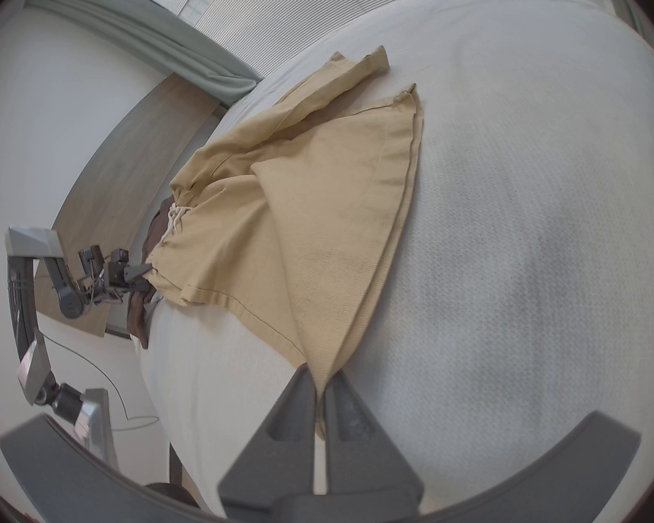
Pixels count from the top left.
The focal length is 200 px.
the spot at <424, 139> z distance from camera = 108 mm
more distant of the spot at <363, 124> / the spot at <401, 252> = the spot at <363, 124>
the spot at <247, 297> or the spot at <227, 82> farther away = the spot at <227, 82>
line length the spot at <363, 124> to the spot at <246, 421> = 240 mm
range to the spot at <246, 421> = 111 mm
